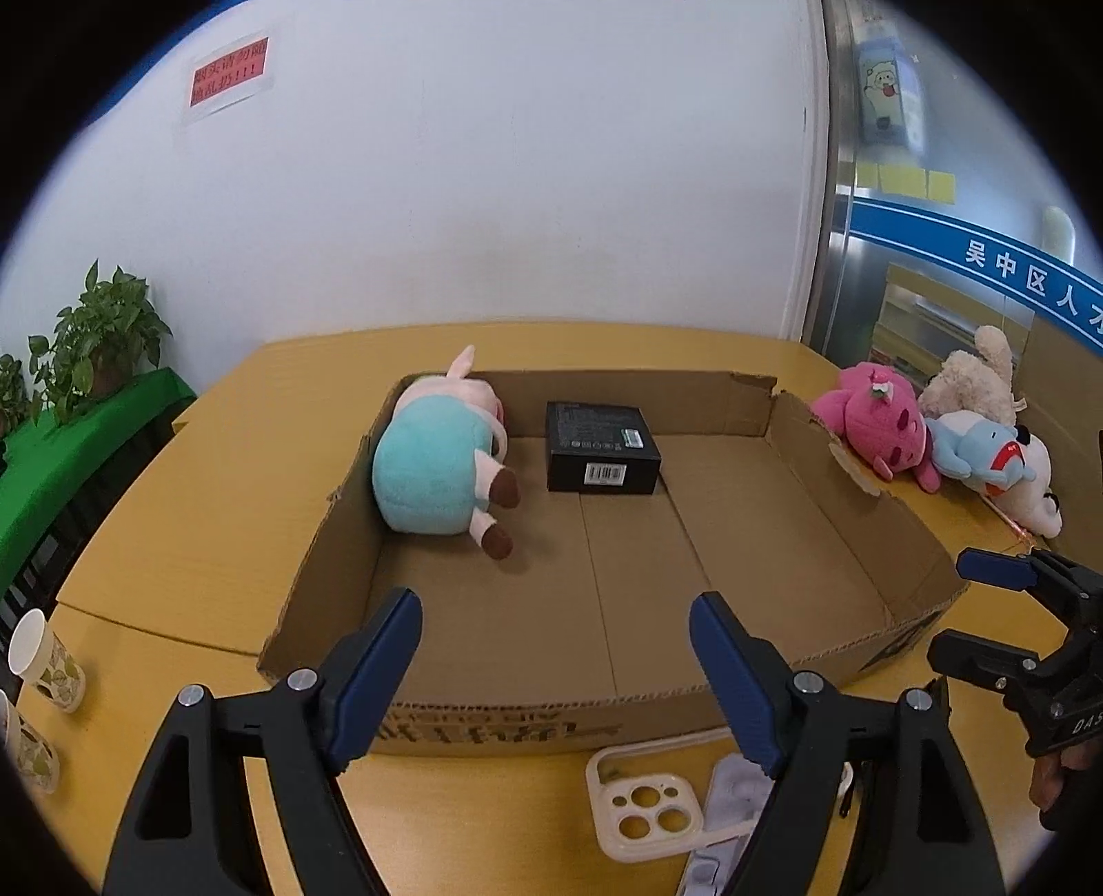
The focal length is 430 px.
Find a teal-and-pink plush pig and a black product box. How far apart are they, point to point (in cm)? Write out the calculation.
Teal-and-pink plush pig: at (441, 469), depth ≈ 27.8 cm
Black product box: at (600, 454), depth ≈ 36.3 cm
Difference across the image ≈ 11.6 cm
Depth difference = 36.3 - 27.8 = 8.5 cm
Distance = √(difference across the image² + depth difference²) = √(11.6² + 8.5²) = 14.4 cm
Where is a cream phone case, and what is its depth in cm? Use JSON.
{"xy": [644, 807], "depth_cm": 15.7}
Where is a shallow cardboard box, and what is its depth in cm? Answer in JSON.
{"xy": [689, 717], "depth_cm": 18.0}
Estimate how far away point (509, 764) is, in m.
0.20
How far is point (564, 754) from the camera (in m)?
0.20
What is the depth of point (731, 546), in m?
0.33
